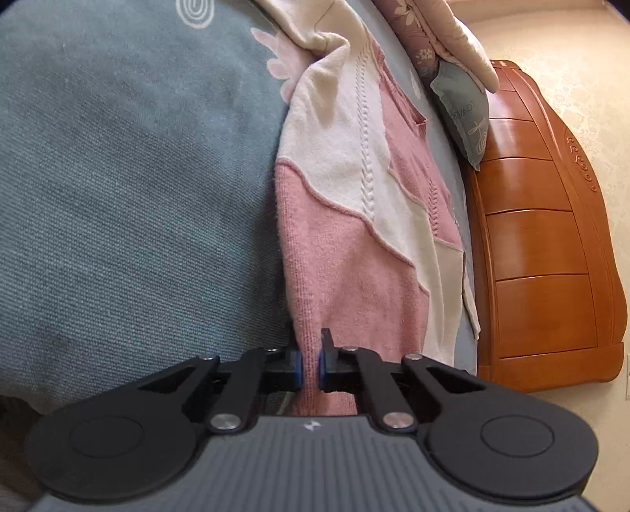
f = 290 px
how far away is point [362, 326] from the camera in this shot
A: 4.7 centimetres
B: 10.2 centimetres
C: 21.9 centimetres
C
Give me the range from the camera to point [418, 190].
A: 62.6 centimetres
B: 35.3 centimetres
B
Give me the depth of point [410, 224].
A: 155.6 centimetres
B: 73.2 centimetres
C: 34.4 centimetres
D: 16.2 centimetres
C
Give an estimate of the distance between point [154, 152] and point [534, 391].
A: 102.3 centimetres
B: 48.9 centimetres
A
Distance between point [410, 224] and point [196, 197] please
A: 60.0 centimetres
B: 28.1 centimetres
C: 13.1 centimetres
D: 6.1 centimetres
B
